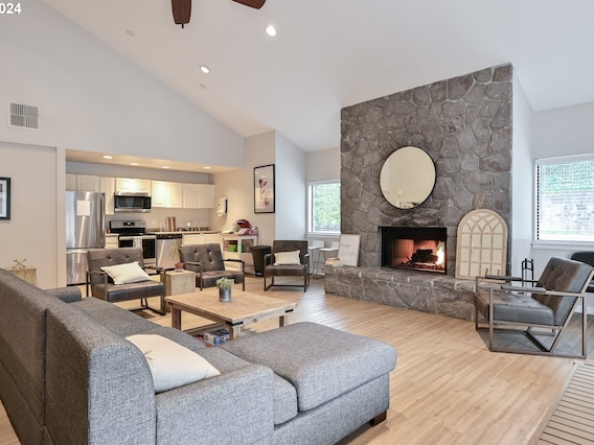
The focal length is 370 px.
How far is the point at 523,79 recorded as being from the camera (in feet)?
15.1

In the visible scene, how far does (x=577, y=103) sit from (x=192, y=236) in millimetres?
7349

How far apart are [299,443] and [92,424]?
3.20ft

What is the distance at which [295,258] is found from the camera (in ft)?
21.8

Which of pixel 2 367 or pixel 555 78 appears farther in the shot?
pixel 555 78

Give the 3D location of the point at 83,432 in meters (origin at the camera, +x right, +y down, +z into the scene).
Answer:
(-0.71, 0.70, 1.26)

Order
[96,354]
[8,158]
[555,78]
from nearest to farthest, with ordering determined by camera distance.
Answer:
[96,354], [555,78], [8,158]

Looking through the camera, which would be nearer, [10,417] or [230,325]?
[10,417]

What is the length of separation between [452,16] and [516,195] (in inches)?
89.4

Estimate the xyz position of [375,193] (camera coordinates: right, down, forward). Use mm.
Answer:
(1250, -454, 5885)

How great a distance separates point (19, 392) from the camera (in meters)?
2.06

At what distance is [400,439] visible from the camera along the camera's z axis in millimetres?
2119

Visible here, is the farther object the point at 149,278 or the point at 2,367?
the point at 149,278

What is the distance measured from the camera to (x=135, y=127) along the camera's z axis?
7025mm

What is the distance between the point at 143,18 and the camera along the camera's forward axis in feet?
18.4

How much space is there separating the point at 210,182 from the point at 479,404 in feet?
26.8

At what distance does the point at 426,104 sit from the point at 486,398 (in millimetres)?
3948

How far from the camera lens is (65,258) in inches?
250

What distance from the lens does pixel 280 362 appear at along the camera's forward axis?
200cm

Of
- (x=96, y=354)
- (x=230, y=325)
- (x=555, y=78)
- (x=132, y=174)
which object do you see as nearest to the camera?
(x=96, y=354)

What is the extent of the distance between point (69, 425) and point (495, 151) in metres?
4.86

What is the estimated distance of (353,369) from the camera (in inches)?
80.2

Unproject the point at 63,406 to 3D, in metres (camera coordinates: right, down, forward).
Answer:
(-0.88, 0.69, 1.43)
